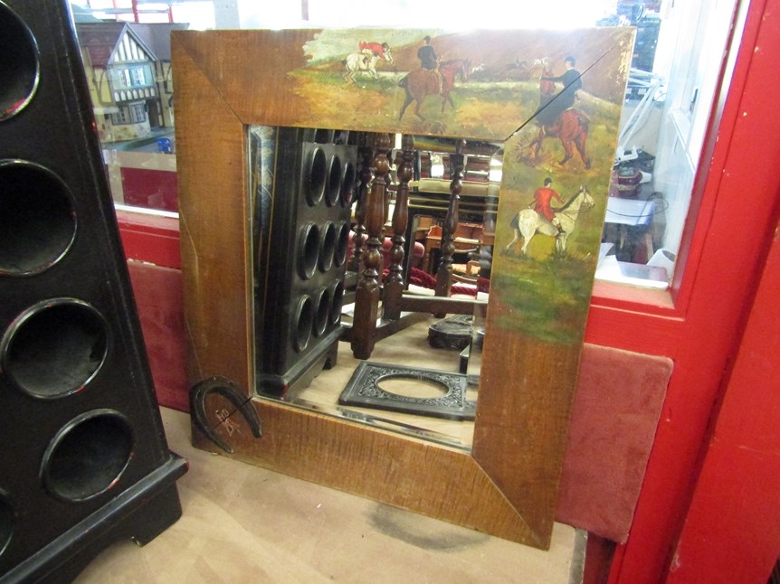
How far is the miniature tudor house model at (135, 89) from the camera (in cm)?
81.7
